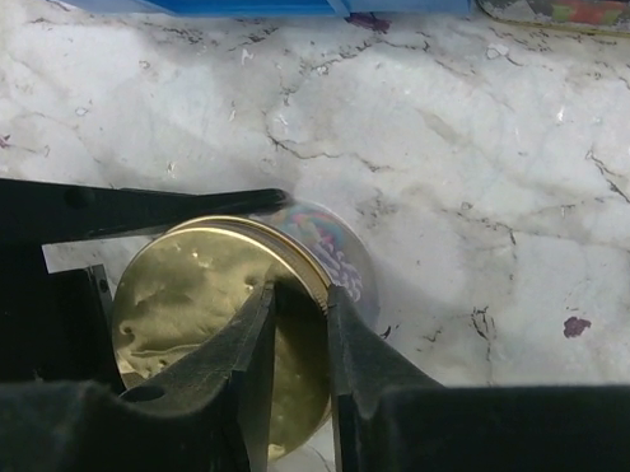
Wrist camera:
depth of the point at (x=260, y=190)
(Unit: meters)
I'd estimate 0.207 m.

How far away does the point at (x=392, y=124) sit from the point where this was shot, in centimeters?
The depth is 19.6 cm.

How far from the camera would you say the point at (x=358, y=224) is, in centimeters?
Approximately 20.7 cm.

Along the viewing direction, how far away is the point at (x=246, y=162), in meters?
Its depth is about 0.220 m.

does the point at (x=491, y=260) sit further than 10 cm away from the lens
Yep

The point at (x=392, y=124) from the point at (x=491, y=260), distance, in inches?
They're about 2.6 in apart.

